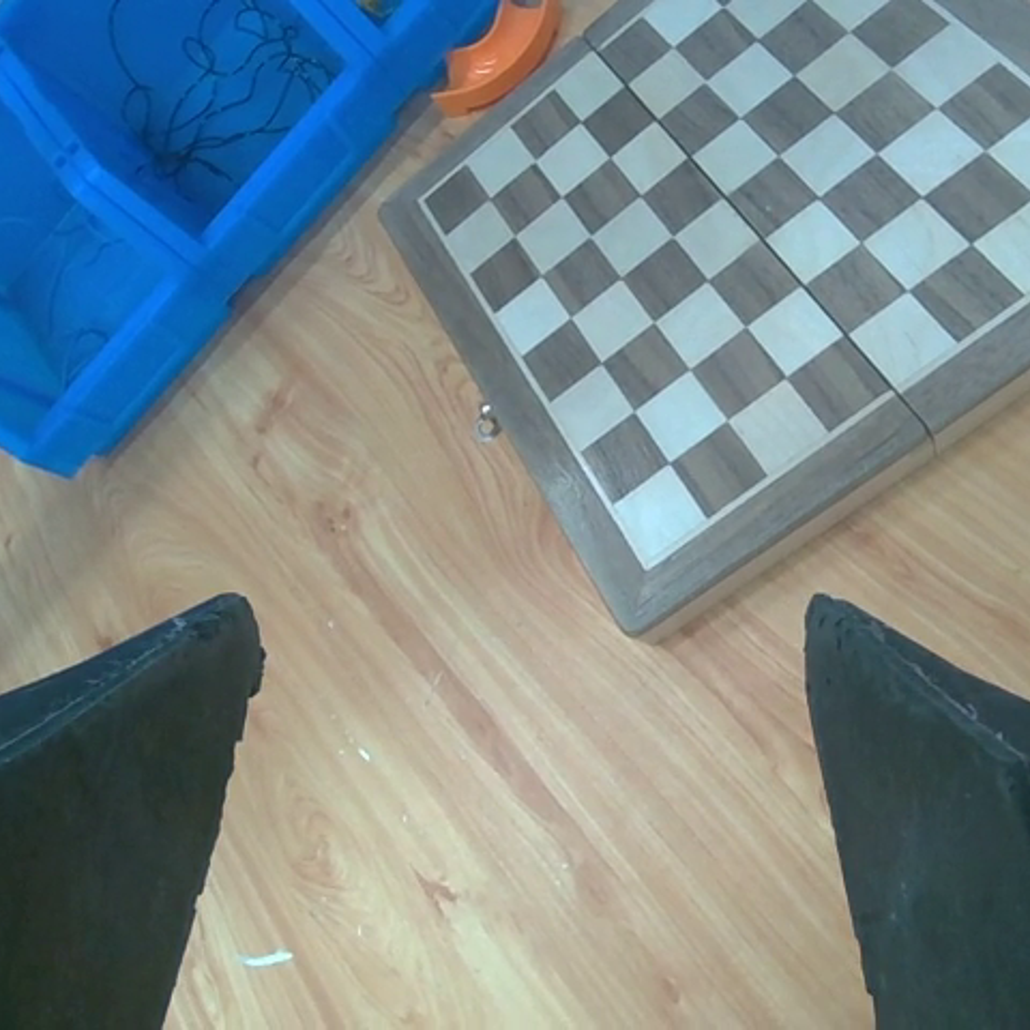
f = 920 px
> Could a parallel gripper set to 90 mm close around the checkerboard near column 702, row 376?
no
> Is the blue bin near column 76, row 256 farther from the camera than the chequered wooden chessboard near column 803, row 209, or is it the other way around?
The blue bin.
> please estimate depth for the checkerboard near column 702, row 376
Close to 396 mm.
